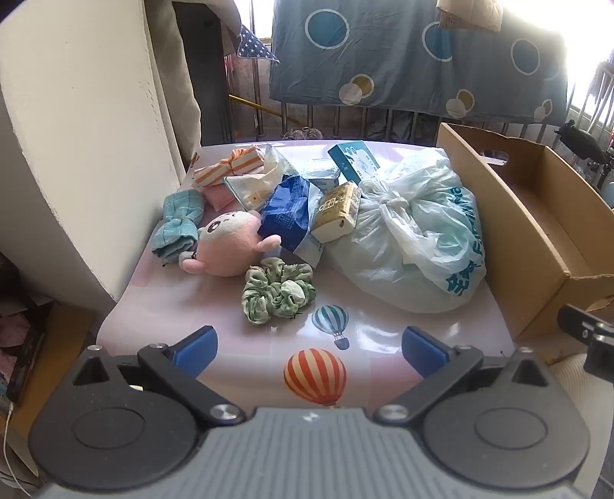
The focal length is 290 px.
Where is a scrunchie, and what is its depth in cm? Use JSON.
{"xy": [278, 288], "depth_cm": 28.9}
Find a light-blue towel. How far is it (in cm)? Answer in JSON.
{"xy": [184, 207], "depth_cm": 41.4}
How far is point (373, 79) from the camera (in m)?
1.200
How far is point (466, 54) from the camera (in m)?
0.981
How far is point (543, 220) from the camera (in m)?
0.422
